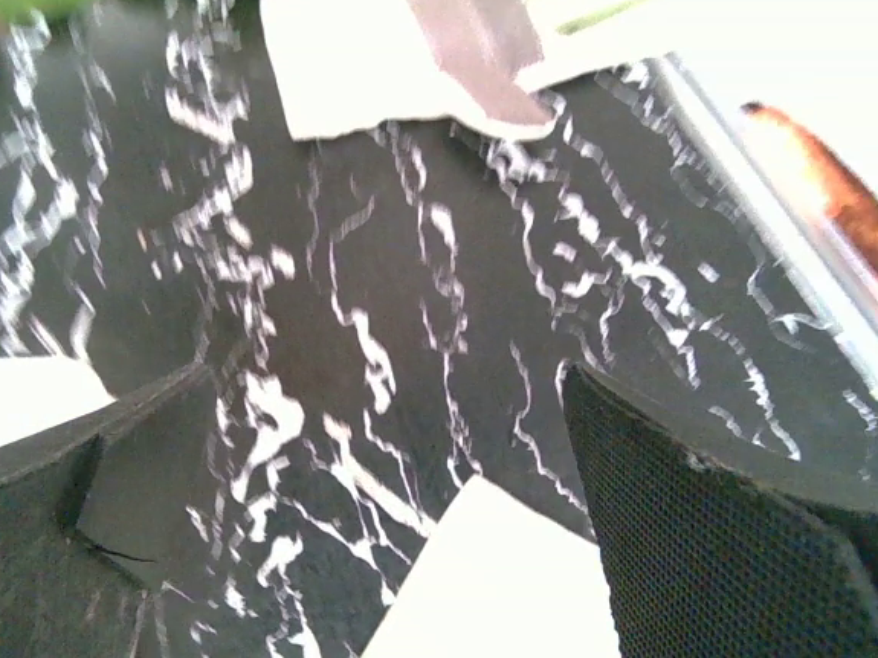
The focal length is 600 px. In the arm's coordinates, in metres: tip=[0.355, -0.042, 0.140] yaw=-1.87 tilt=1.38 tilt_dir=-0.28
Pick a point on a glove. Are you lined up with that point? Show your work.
Glove: pixel (481, 28)
Where the gripper would land if lowered vertically: (425, 487)
Offset right in the image: about 0.041 m
Offset up in the image: about 0.269 m
Image right, in the arm's axes = (cos(yaw), sin(yaw)) = (cos(-1.87), sin(-1.87)) = (-0.295, -0.956)
Image up, in the arm's axes = (-sin(yaw), cos(yaw)) = (0.956, -0.295)
Move = offset right * image right + offset up * image up = 0.041 * (-0.295, -0.956) + 0.269 * (0.956, -0.295) = (0.245, -0.119) m
Goal = tip + move = (0.355, -0.042) + (0.245, -0.119) = (0.600, -0.161) m
Length of the move = sqrt(0.245^2 + (-0.119)^2) = 0.272 m
Lined up (within 0.02 m)? 0.272 >= 0.02, so no
